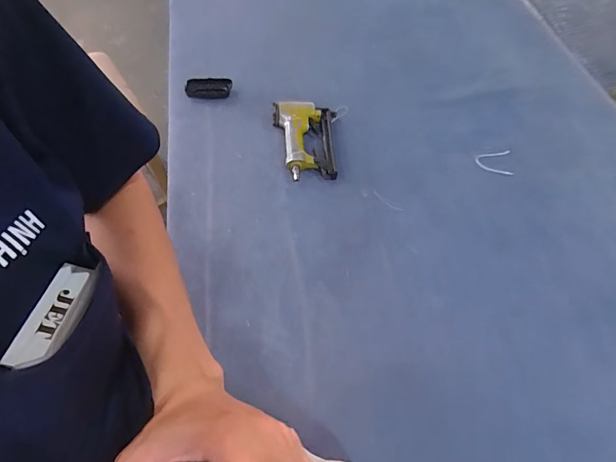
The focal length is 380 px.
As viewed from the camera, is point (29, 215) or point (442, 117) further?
point (442, 117)

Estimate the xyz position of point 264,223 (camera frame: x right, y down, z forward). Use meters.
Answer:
(-0.084, -0.015, 0.707)

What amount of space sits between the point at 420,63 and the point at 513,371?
74.7 centimetres

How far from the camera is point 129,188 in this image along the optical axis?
34.0 centimetres

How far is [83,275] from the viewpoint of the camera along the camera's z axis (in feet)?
0.660

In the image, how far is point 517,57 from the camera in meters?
1.057

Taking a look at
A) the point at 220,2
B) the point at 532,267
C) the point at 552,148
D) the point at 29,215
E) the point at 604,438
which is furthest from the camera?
the point at 220,2

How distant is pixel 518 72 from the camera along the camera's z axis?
40.63 inches

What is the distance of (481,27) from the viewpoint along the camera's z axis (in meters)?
1.085

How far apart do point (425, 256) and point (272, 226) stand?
27.7cm

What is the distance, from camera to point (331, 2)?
3.430 ft

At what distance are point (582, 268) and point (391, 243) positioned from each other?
13.06 inches

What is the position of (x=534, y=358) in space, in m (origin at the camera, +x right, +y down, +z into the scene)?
(0.344, 0.195, 0.623)

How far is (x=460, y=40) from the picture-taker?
3.444 ft

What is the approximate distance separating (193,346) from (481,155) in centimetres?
76.8

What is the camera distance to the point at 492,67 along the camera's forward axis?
3.337 ft

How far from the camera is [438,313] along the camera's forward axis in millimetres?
647

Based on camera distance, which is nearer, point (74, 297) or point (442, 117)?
point (74, 297)

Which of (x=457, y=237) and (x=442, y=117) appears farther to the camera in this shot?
(x=442, y=117)

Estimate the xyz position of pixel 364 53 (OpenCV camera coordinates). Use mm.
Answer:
(147, -475, 1027)

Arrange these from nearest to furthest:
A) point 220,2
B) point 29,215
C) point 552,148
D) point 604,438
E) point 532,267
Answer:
point 29,215, point 604,438, point 532,267, point 552,148, point 220,2

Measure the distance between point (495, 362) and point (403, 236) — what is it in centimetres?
24.1

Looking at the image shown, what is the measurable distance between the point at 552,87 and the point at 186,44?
3.689ft
